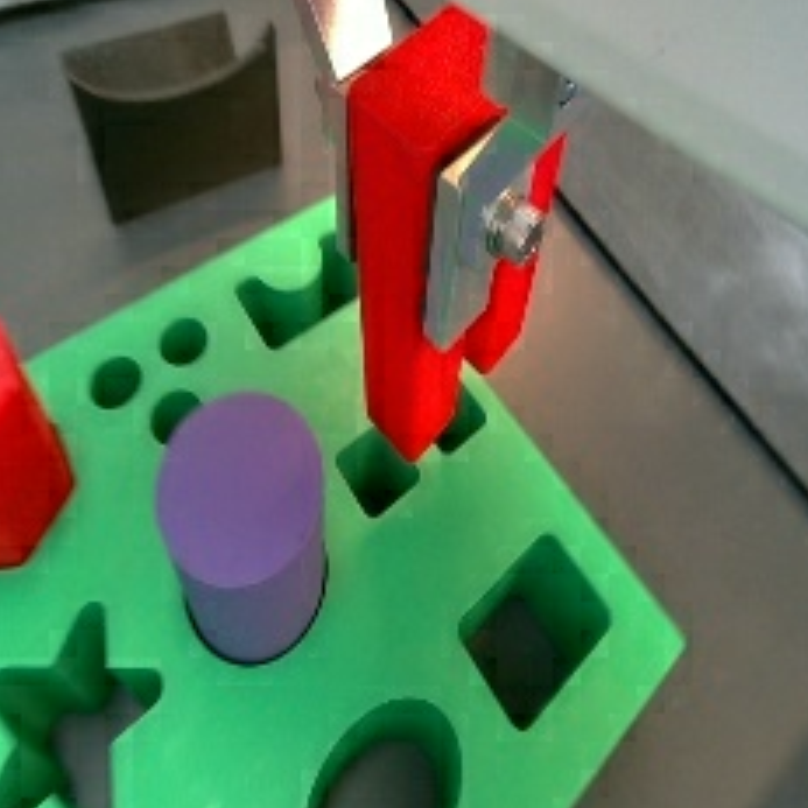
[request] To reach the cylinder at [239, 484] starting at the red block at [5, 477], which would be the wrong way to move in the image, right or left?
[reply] Left
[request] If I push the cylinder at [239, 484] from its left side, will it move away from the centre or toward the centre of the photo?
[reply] Toward the centre
